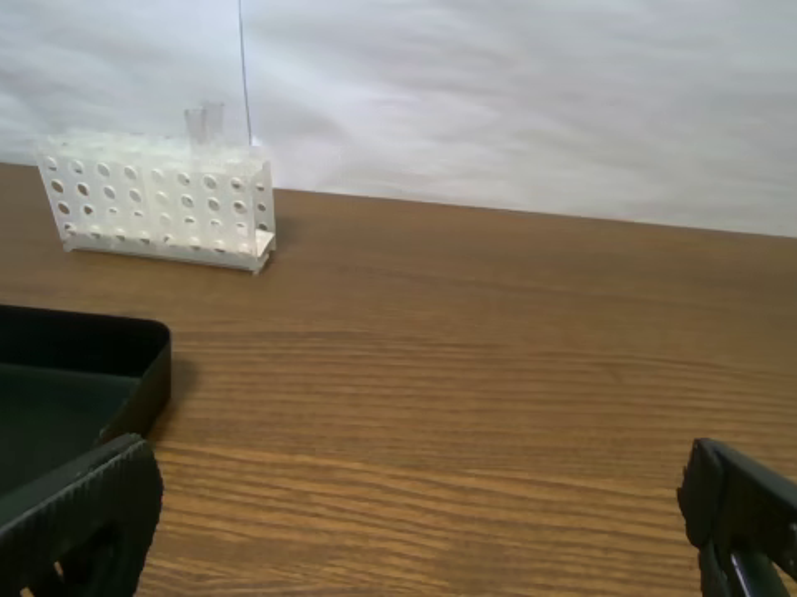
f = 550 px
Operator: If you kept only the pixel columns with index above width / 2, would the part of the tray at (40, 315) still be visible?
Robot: no
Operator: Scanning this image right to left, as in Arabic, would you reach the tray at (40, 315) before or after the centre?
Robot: after
